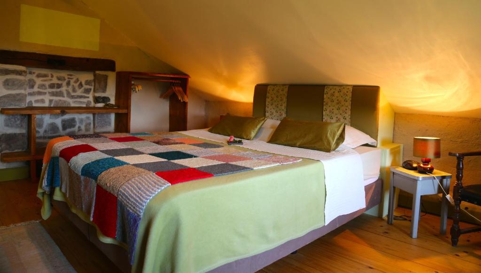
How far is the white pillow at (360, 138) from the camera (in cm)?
329.0
